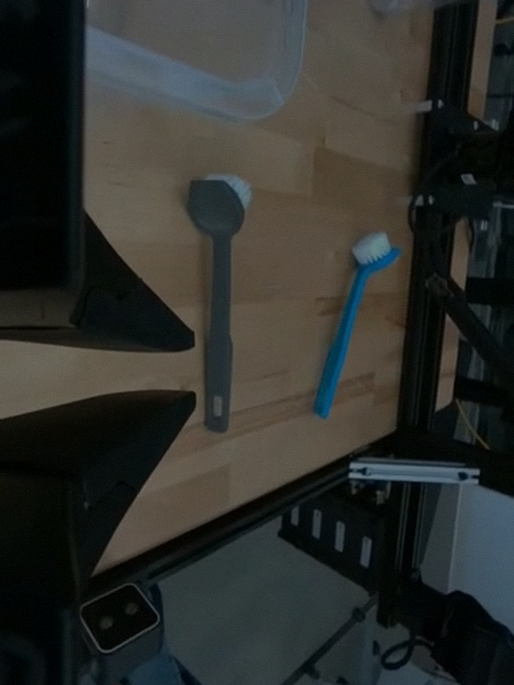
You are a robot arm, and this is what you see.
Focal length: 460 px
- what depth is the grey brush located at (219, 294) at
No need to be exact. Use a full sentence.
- Looking through the camera, the grey brush located at (219, 294) is about 357 millimeters away.
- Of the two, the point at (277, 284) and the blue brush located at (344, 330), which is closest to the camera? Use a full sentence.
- Between the point at (277, 284) and the blue brush located at (344, 330), the one closer to the camera is the point at (277, 284).
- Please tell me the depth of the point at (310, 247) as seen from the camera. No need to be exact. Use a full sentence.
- The point at (310, 247) has a depth from the camera of 449 millimeters.
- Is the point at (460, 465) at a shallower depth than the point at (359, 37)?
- no
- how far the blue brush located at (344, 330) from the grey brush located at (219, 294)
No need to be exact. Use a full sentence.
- The distance from the blue brush located at (344, 330) to the grey brush located at (219, 294) is 182 millimeters.
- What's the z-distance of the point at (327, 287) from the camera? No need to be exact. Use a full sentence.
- In camera coordinates, the point at (327, 287) has a depth of 479 millimeters.
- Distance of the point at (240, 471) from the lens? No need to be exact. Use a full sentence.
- The camera sees the point at (240, 471) at a depth of 434 millimeters.
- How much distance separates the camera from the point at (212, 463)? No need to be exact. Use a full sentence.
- The point at (212, 463) lies at roughly 406 millimeters from the camera.
